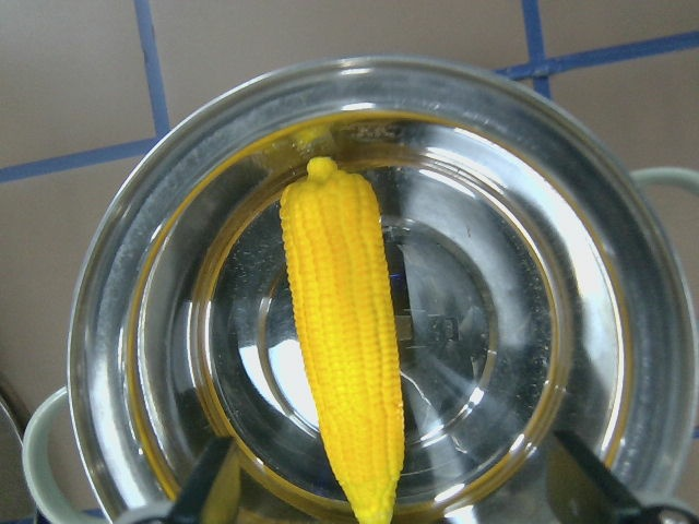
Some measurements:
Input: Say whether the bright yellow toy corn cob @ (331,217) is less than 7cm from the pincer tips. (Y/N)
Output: N.
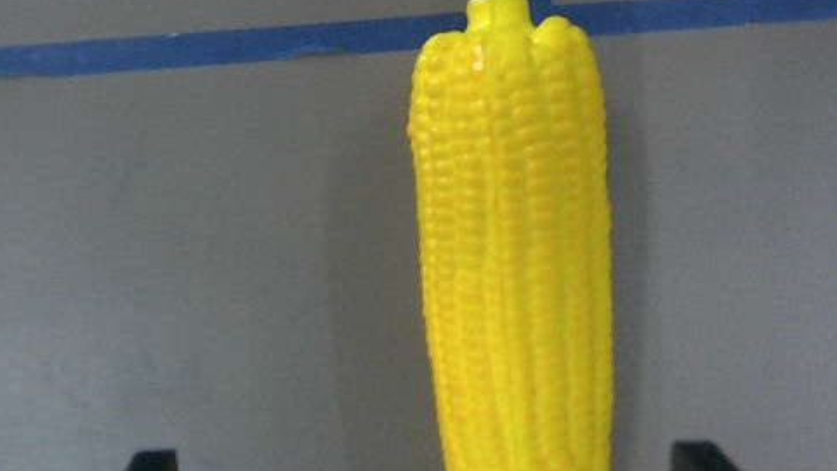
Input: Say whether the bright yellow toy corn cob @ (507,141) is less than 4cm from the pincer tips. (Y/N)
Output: N.
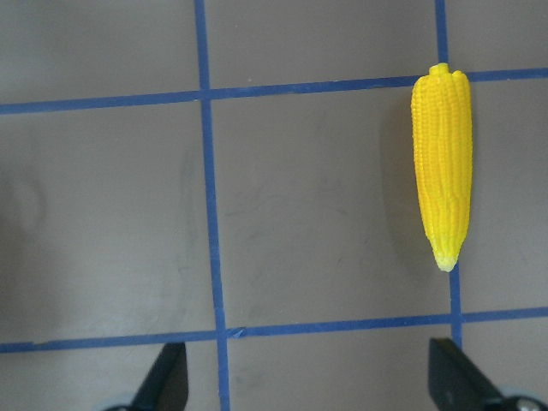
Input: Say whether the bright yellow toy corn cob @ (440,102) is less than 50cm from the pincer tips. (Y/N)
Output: Y.
